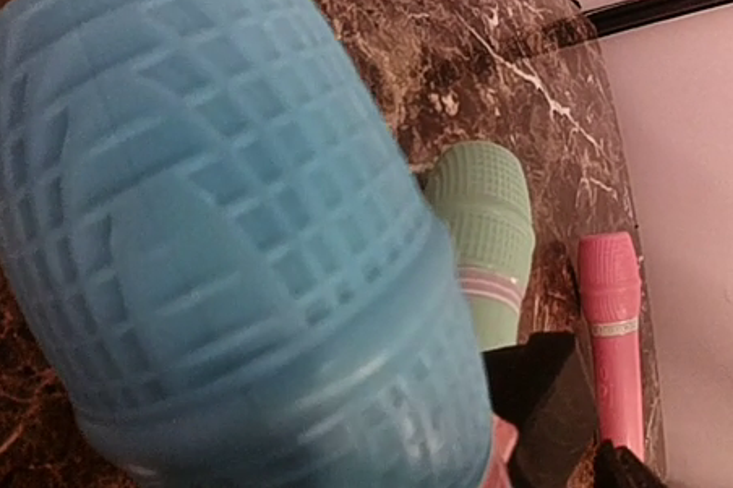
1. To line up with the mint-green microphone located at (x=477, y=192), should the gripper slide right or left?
right
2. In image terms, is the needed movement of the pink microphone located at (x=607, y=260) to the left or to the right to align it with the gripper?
left
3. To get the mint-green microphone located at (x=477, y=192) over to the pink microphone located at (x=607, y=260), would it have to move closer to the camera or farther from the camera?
farther
